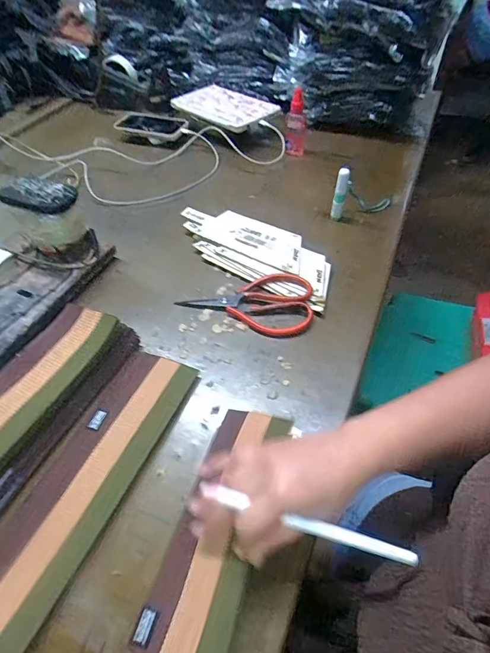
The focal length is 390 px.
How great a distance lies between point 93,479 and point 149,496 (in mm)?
61

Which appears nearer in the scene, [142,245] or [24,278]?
[24,278]

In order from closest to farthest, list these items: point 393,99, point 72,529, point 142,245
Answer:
point 72,529 → point 142,245 → point 393,99

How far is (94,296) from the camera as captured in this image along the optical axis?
542 millimetres

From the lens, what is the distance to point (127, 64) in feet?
3.052

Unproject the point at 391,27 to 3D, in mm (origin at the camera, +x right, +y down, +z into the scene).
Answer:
(244, -497, 642)

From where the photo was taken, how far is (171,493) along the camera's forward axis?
36.8 centimetres

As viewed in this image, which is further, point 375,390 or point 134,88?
point 134,88

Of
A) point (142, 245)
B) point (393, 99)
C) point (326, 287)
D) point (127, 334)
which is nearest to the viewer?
point (127, 334)

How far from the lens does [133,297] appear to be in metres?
0.549

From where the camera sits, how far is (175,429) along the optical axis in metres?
0.408

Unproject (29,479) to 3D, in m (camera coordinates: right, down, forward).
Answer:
(-0.208, 0.148, 0.373)

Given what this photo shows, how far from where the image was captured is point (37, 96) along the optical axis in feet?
3.513

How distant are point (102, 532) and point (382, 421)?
0.269 metres

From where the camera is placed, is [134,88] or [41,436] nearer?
[41,436]

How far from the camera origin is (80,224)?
540 millimetres

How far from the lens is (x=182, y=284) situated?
56.5cm

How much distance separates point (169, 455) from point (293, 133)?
671mm

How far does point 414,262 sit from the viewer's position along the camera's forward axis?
69.17 inches

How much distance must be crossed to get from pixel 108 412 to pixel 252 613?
231 millimetres

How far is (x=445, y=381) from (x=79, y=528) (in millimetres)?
364

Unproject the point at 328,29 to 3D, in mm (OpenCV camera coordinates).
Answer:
(152, -542, 706)
